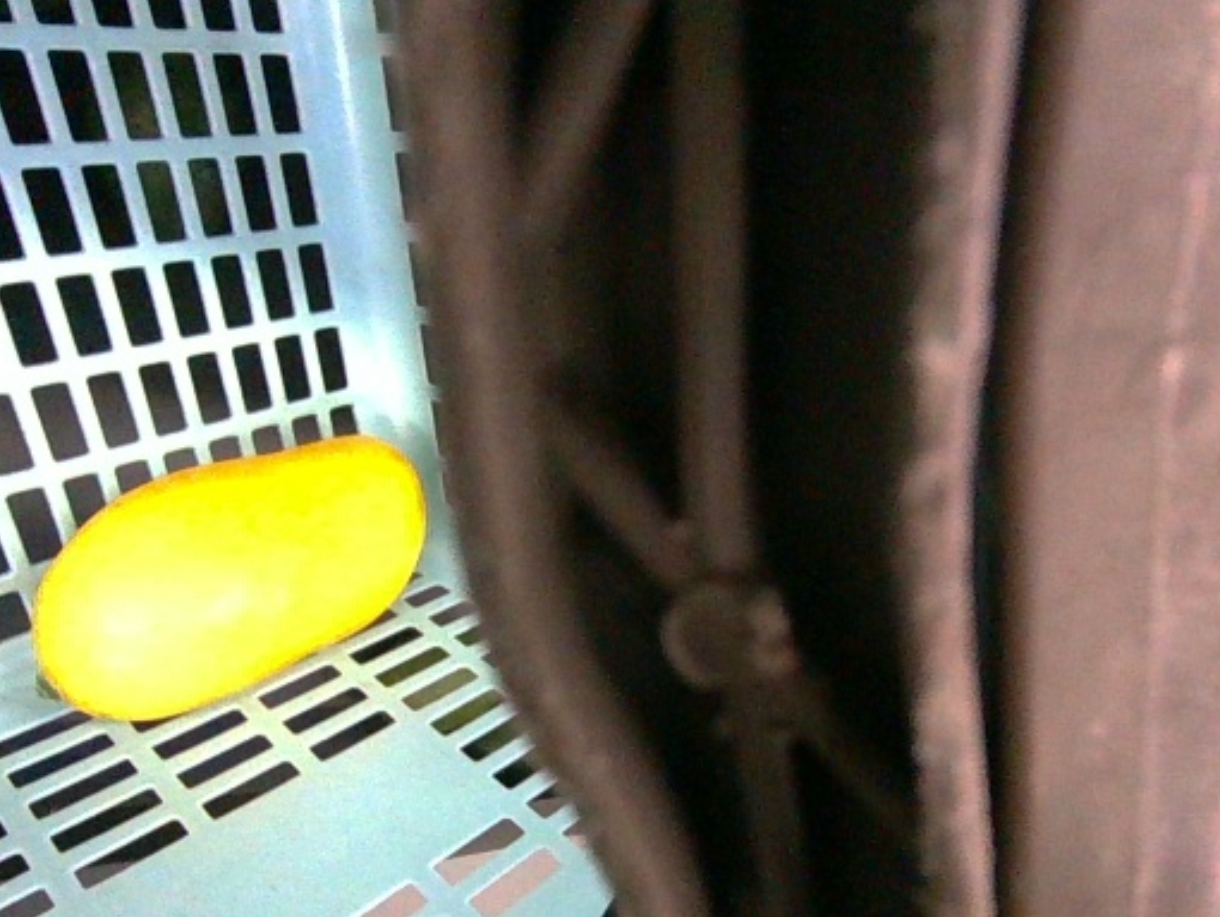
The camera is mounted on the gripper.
Query: Edge to edge, how wide is the yellow mango? Tell me briefly.
Result: 0.064 metres
Query: How much distance separates the camera from the yellow mango? Answer in a sentence.
Result: The depth is 0.258 metres.
